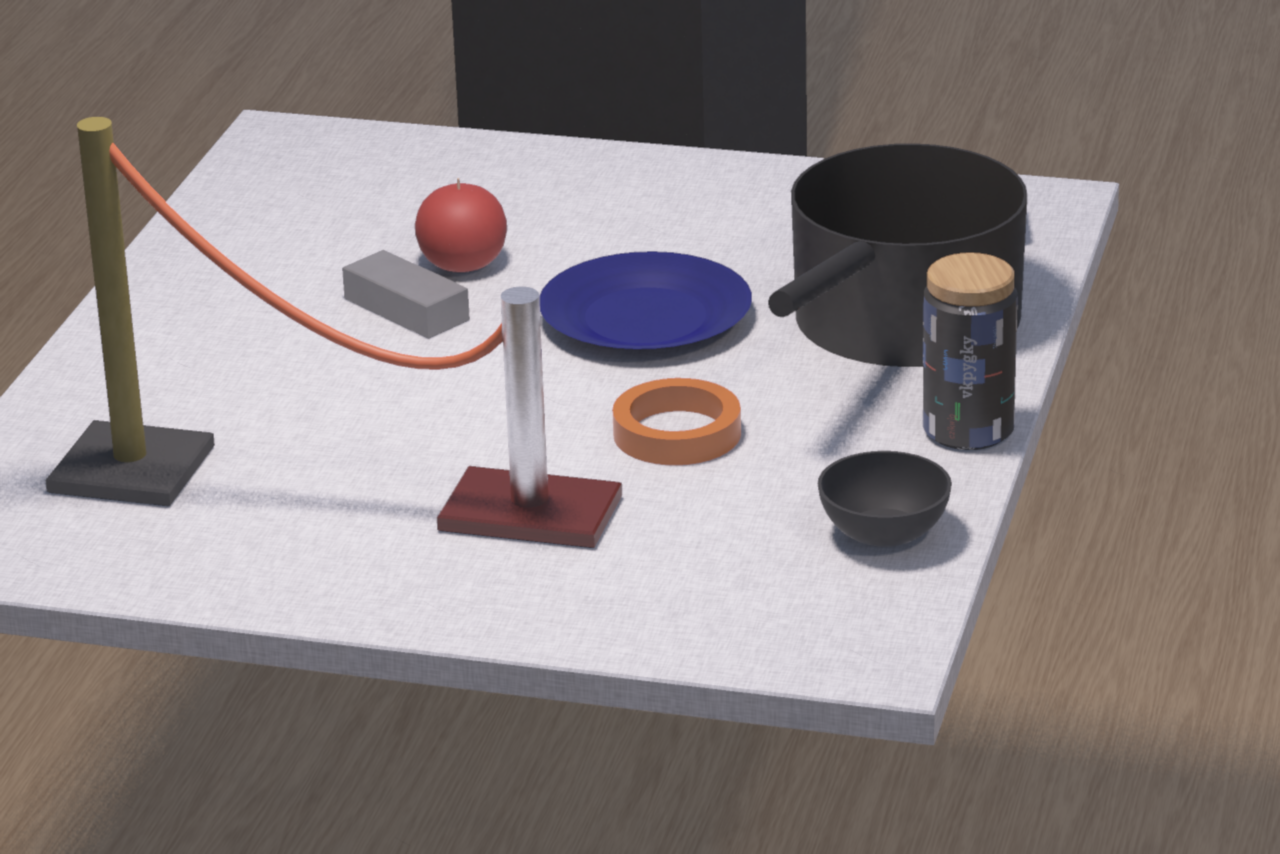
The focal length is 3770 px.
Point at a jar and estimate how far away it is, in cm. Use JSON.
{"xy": [969, 351], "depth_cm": 297.9}
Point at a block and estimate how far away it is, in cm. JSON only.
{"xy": [406, 293], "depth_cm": 323.0}
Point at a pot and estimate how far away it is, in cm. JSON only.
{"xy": [892, 209], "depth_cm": 329.7}
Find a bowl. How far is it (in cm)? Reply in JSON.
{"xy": [884, 496], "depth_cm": 294.6}
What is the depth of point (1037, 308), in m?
3.242
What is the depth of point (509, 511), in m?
2.935
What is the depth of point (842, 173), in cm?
326.4
